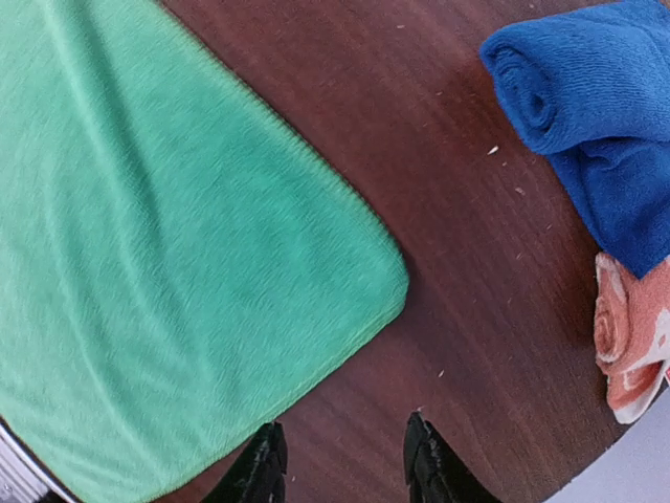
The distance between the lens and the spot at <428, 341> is seventeen centimetres.
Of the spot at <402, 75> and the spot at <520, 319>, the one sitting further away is the spot at <520, 319>.
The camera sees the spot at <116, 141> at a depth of fourteen centimetres.
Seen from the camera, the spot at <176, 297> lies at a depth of fifteen centimetres.
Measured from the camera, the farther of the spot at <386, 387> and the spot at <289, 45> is the spot at <386, 387>.
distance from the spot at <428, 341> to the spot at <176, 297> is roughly twelve centimetres
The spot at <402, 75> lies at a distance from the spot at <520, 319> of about thirteen centimetres.
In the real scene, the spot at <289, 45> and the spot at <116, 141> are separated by nine centimetres, point to point.
